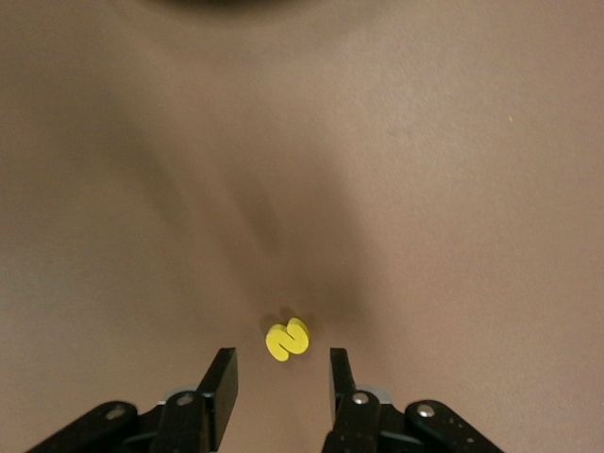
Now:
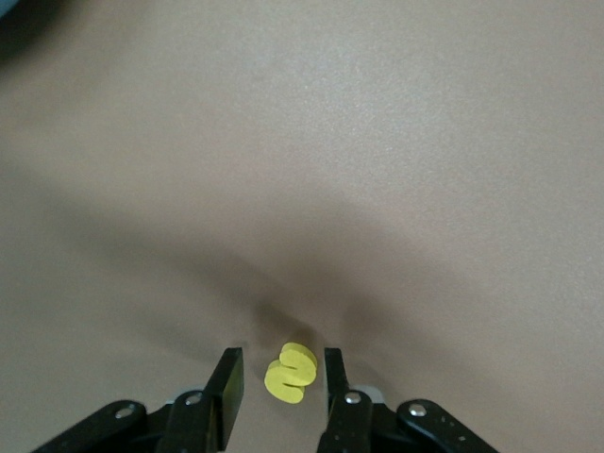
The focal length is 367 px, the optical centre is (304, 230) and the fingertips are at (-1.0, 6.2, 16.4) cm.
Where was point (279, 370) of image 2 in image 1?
[280, 335]
